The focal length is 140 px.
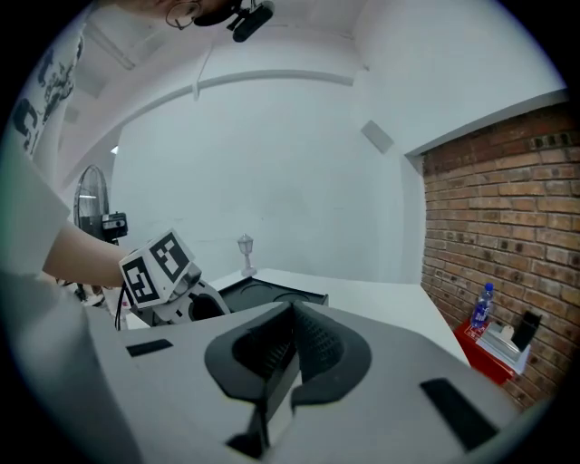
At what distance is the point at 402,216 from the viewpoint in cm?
79.3

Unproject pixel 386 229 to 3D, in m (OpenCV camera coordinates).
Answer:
(0.759, -0.013, 0.950)

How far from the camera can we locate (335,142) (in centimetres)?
88.3

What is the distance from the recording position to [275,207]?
894 mm

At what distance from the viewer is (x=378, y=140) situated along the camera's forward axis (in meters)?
0.843

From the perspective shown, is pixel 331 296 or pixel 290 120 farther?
pixel 290 120

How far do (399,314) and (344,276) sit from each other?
2.178 ft

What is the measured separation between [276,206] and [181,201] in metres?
0.726

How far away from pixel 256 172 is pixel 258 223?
0.346 m

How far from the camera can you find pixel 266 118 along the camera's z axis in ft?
2.752

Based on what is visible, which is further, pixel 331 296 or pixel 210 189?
pixel 210 189

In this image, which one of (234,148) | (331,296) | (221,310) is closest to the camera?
(221,310)

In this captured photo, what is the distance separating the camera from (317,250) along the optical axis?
0.932 meters

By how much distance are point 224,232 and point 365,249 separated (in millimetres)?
1034

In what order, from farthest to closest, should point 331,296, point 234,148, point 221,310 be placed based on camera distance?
point 234,148 → point 331,296 → point 221,310

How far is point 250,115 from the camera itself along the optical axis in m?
0.829

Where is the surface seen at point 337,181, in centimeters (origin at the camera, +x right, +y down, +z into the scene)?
(33.4, -35.0, 90.5)

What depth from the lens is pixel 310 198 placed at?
90.2cm

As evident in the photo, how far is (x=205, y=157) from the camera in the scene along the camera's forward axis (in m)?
0.838

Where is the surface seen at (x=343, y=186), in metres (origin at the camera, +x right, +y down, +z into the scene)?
(0.375, -0.321, 0.910)

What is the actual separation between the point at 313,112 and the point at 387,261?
1.312 m

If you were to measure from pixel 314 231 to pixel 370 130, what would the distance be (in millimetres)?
894
